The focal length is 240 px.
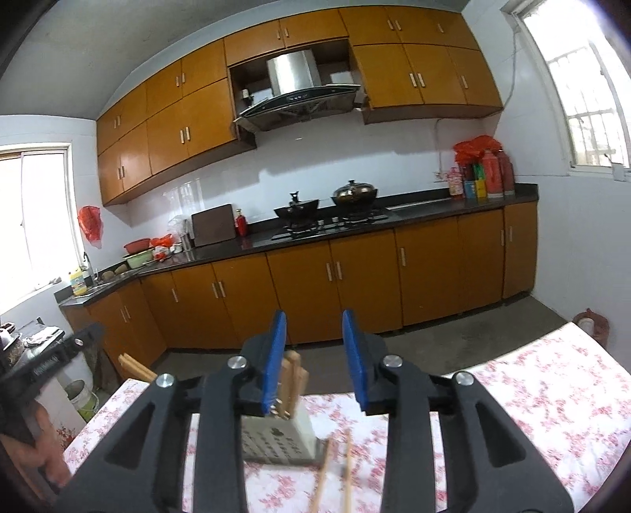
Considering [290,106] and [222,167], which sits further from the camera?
[222,167]

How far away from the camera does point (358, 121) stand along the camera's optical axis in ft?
5.483

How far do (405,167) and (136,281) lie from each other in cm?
231.5

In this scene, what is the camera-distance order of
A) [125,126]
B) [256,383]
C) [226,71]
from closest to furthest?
[256,383]
[226,71]
[125,126]

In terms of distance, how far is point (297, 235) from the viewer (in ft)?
4.763

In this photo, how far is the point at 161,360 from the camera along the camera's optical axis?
166.3 centimetres

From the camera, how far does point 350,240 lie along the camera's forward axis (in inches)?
53.16

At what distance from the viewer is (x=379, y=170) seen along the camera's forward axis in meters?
1.751

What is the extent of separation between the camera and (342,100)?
1408mm

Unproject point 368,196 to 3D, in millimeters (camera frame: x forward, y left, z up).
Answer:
(1475, -340, 388)

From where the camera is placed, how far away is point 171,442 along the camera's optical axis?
48mm

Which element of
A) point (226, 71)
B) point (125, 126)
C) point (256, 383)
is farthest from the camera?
point (125, 126)

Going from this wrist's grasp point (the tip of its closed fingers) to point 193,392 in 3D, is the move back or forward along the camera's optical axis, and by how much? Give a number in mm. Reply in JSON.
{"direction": "back", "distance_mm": 60}

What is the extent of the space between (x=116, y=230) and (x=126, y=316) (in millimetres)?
1090

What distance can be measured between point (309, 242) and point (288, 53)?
139.3 centimetres

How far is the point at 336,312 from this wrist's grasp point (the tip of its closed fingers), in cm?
138.6

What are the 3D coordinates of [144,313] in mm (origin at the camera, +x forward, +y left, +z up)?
(1547, 1350, -446)

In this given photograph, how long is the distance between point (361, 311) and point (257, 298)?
0.655 metres

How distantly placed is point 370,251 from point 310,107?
1062 millimetres

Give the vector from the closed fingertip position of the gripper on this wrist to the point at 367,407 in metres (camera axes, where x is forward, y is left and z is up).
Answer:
(-0.061, -0.016, -0.013)

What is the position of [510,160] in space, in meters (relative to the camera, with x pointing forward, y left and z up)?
(1.330, -1.551, 0.766)

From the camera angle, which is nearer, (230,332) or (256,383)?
(256,383)

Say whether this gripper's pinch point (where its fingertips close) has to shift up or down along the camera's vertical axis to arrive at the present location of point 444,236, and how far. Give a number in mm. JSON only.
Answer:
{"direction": "up", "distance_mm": 164}

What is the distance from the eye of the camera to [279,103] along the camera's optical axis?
1290 mm

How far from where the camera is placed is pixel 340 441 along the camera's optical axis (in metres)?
0.302

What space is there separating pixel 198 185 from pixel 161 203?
0.493 metres

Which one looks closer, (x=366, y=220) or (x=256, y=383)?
(x=256, y=383)
